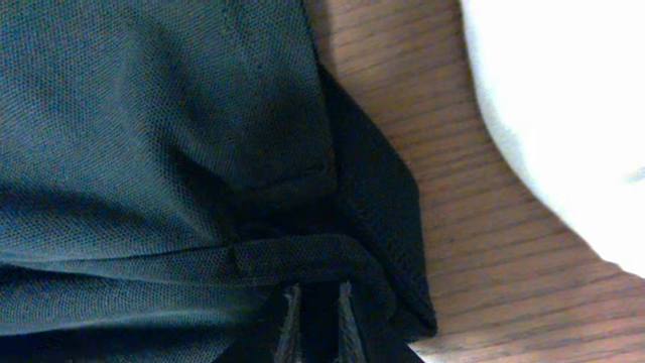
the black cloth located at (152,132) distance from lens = 0.08 metres
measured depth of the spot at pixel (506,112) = 0.08 metres
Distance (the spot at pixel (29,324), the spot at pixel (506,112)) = 0.16 metres
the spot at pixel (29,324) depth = 0.11 metres
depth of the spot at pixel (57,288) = 0.11 metres
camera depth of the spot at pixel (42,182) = 0.10 metres
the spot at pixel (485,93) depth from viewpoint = 0.09 metres
